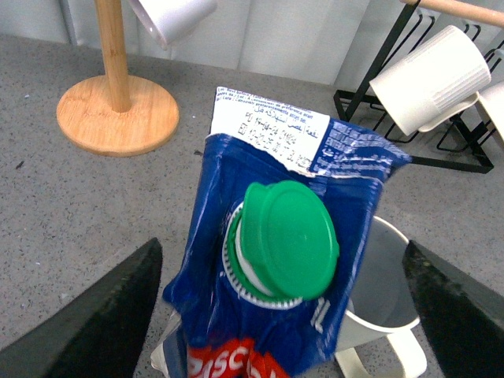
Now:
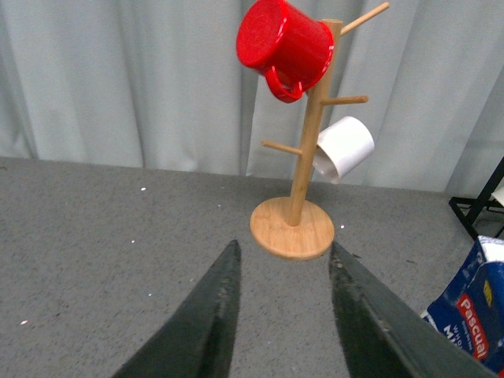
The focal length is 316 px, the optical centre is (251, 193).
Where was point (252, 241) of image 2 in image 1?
[56, 130]
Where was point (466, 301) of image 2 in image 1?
hidden
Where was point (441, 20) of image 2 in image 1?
out of view
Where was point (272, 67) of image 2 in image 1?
out of view
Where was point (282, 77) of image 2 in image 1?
out of view
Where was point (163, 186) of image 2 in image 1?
out of view
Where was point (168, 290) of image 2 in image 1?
out of view
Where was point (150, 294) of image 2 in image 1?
out of view
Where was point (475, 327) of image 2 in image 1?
hidden
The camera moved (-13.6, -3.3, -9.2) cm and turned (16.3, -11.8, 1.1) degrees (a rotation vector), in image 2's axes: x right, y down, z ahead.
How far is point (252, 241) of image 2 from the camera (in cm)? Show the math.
In image 1: (56, 130)
Lens distortion: small
Corrected for the turn = (56, 130) rotated by (-16.3, 11.8, -1.1) degrees = (139, 225)
Shift in x = 139 - 252 = -113 px
Pixels from centre = 139 - 251 = -112 px
Depth = (focal length · move right - pixels from centre · move ahead) / shift = (316 · (-13.6) - (-112) · (-9.2)) / (-113) = (-4297.6 - 1030.4) / (-113) = -5328 / (-113) = 47.2 cm
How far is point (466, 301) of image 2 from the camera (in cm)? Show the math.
In image 1: hidden, so can't triangulate
Depth ≈ 21.6 cm
